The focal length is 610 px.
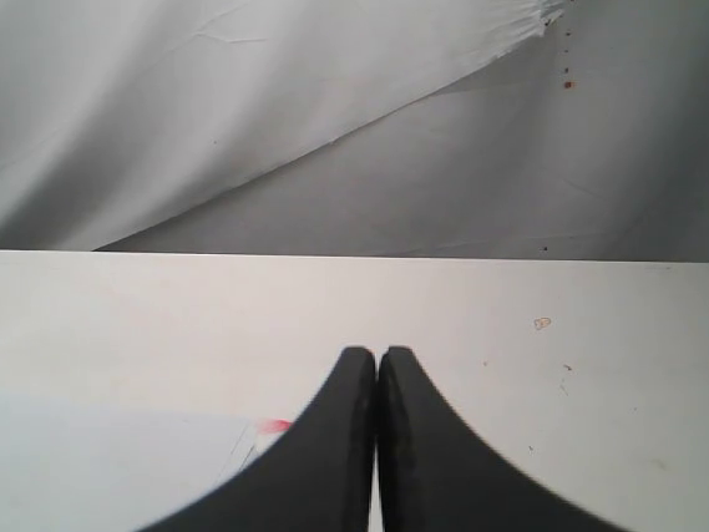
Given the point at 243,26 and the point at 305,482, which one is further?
the point at 243,26

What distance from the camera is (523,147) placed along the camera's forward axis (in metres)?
0.872

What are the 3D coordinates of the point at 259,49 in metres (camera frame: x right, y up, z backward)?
(-0.135, 0.309, -0.875)

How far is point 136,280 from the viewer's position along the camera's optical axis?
2.281 ft

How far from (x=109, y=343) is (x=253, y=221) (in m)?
0.474

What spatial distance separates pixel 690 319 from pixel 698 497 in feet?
0.683

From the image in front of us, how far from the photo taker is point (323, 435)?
0.083m

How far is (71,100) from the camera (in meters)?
0.972

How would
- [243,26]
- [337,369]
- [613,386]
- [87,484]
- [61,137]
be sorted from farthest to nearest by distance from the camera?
[61,137]
[243,26]
[613,386]
[87,484]
[337,369]

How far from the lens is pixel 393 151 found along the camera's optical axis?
916 mm

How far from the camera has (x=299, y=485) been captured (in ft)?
0.227

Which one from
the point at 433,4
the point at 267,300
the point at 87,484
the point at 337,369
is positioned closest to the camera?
the point at 337,369

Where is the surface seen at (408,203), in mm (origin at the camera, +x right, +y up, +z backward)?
(83, 97, -951)

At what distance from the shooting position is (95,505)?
393 millimetres

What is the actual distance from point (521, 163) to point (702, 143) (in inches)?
9.23

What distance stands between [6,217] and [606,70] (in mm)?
994

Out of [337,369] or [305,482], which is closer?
[305,482]

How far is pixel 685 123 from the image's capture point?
0.812m

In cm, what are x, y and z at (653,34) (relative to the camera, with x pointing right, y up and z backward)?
(37.9, 29.4, -77.1)

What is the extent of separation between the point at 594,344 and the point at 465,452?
1.539 ft

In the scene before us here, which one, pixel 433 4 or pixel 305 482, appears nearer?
pixel 305 482

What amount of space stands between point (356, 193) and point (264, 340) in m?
0.449

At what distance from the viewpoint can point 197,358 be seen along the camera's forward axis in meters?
0.543
